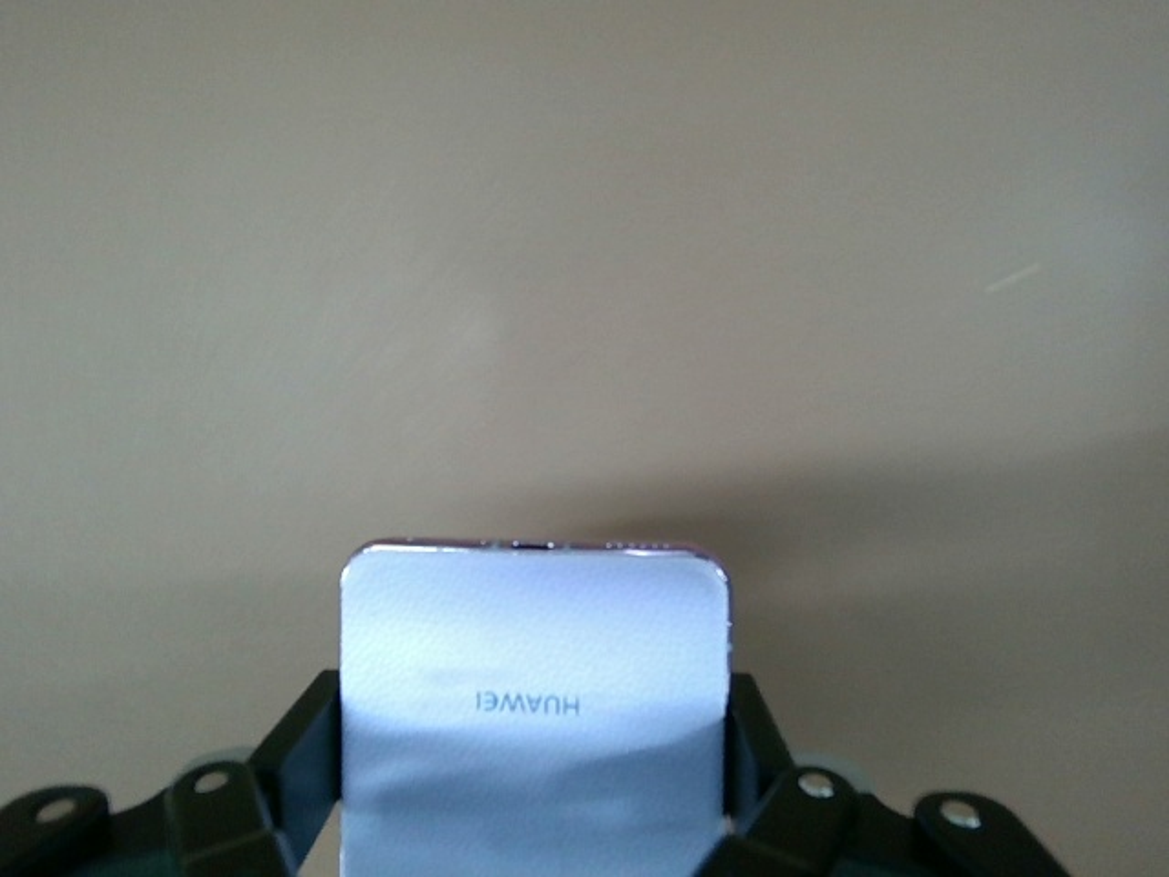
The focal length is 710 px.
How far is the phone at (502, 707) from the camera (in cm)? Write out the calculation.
Actual size ~ 7.3 cm
Endpoints: (342, 707), (724, 707)
Size in pixels = 724 - 342 = 382 px
Depth = focal length * actual size / size in pixels = 710 * 7.3 / 382 = 13.6 cm
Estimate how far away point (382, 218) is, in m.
0.264
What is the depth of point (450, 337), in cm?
26.5
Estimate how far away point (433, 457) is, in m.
0.267
